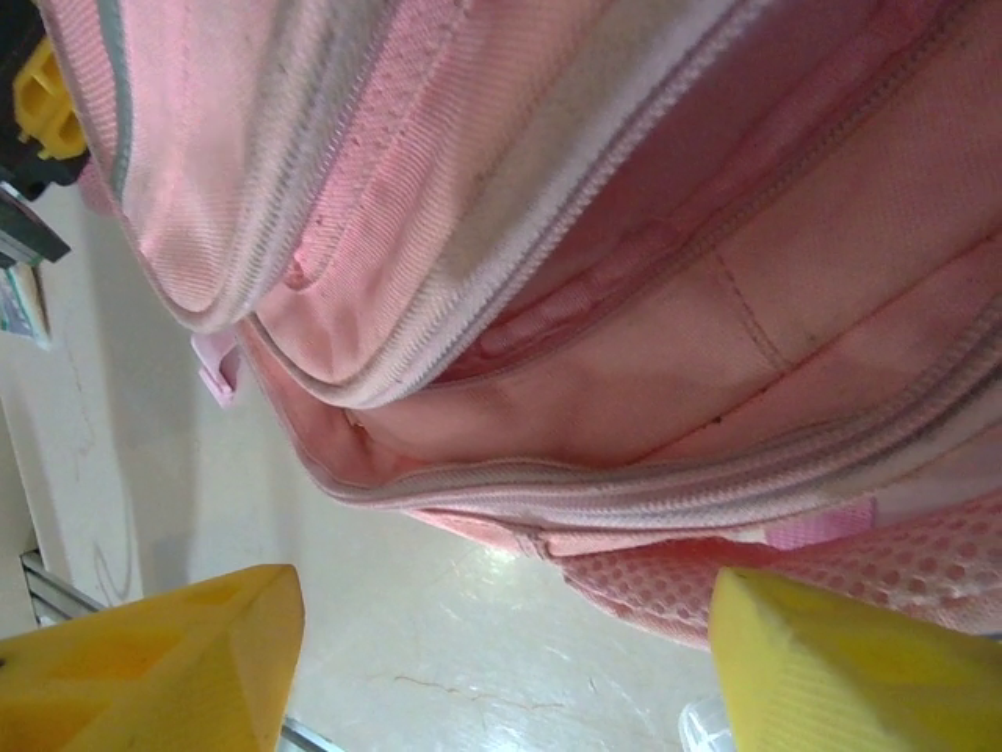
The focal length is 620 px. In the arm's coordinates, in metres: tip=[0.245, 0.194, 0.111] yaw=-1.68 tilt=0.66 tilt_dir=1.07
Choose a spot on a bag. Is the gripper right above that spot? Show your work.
Bag: at (614, 290)
Where the gripper would land: (613, 512)
Offset right in the picture ~ -0.011 m
Offset up in the picture ~ 0.042 m
Picture right, in the arm's axes = (cos(yaw), sin(yaw)) = (cos(-1.68), sin(-1.68)) = (-0.109, -0.994)
Picture up, in the arm's axes = (-sin(yaw), cos(yaw)) = (0.994, -0.109)
Move = offset right * picture right + offset up * picture up = -0.011 * (-0.109, -0.994) + 0.042 * (0.994, -0.109) = (0.043, 0.006) m
Goal = tip + move = (0.245, 0.194) + (0.043, 0.006) = (0.288, 0.200) m
Length of the move = sqrt(0.043**2 + 0.006**2) = 0.043 m
Lined up (within 0.02 m)? 0.043 >= 0.02, so no
